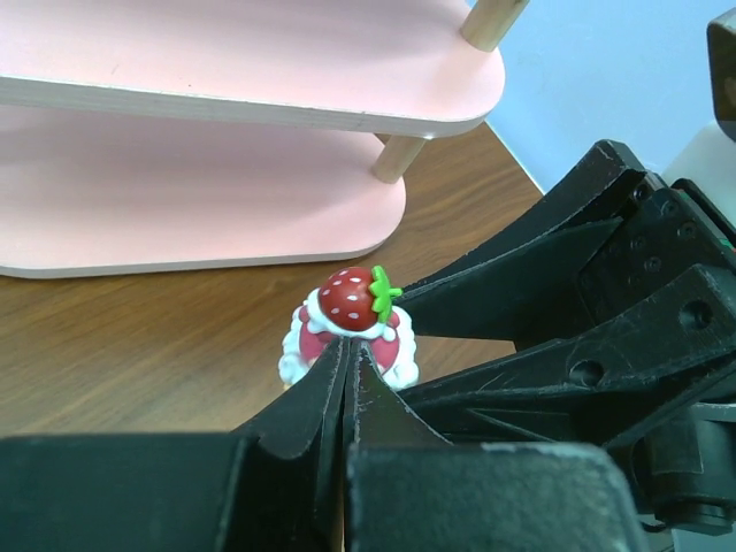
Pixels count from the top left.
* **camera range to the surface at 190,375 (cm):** 33.2
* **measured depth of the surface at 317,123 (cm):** 24.3
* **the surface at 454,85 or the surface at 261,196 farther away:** surface at 261,196
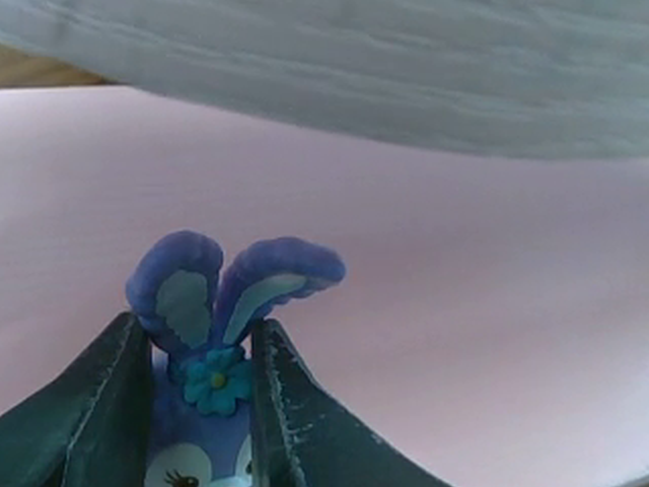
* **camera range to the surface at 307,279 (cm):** 13.3
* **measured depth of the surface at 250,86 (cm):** 4.7
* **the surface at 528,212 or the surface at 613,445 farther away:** surface at 528,212
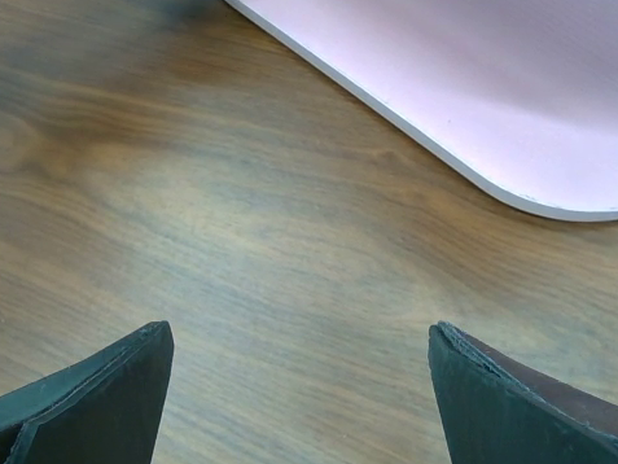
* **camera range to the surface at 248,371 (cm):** 30.2
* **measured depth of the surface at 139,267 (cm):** 33.7
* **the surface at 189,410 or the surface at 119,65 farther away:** surface at 119,65
